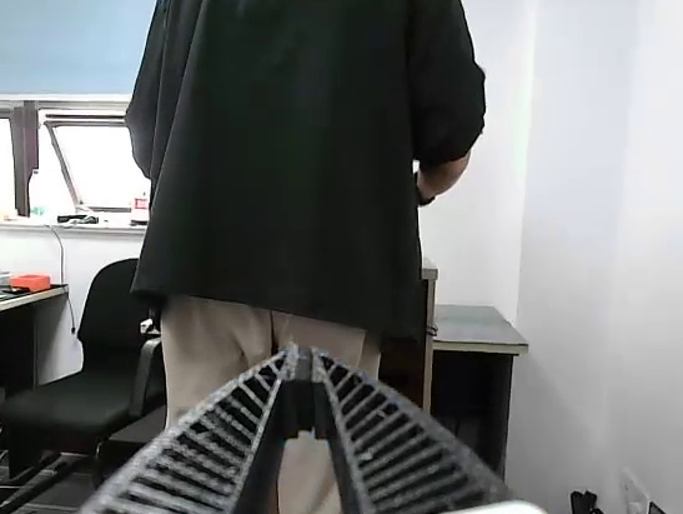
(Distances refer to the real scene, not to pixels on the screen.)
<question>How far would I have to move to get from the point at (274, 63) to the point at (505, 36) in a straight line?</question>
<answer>Roughly 1502 mm.</answer>
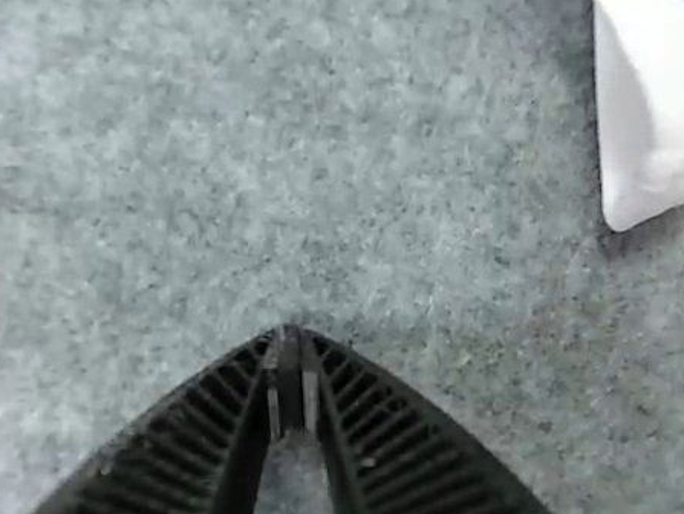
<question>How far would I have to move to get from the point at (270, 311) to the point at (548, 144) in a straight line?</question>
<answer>Roughly 59 mm.</answer>
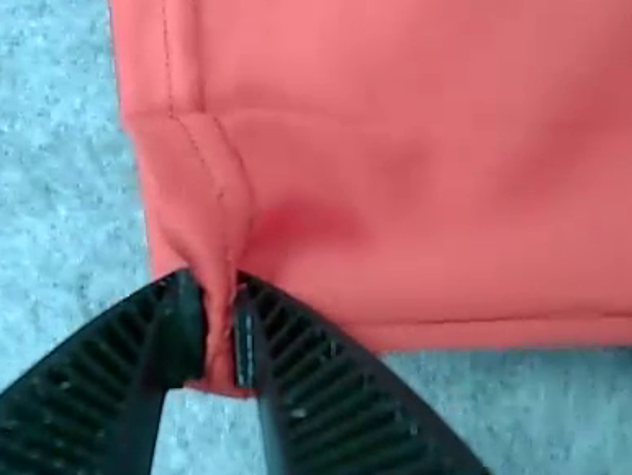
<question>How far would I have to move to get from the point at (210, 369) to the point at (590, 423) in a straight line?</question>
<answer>Roughly 90 mm.</answer>
